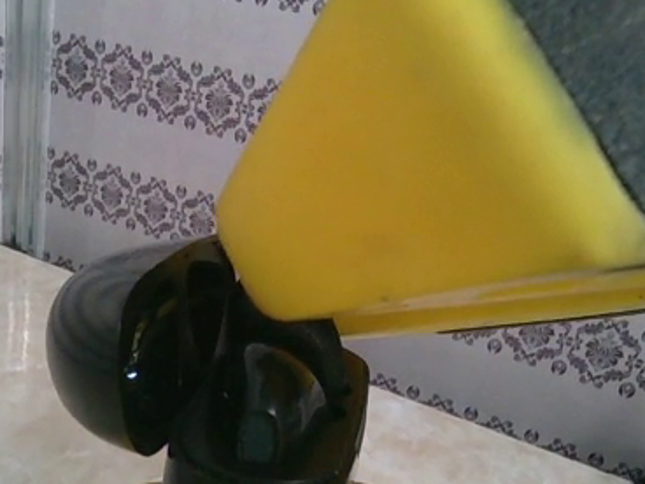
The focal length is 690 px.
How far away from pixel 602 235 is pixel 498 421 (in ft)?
2.251

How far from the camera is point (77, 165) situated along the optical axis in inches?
31.08

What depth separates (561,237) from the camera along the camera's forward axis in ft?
0.168

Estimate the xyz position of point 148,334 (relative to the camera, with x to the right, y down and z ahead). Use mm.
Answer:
(-19, 10, 72)

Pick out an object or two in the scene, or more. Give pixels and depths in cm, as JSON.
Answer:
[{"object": "open charging case", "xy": [219, 383], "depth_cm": 7.7}]

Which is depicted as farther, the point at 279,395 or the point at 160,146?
the point at 160,146

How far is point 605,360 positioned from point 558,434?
3.46 inches

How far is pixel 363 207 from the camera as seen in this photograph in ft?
0.203

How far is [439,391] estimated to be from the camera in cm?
70.7

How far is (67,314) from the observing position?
7.2 cm

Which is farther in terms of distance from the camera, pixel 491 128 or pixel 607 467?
pixel 607 467

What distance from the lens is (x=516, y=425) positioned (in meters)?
0.689

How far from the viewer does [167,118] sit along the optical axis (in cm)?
73.5

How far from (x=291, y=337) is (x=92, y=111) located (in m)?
0.748

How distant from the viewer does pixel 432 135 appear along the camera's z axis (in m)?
0.056

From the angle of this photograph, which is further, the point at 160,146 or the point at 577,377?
the point at 160,146

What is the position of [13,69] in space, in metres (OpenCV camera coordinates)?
(-0.348, -0.196, 0.753)
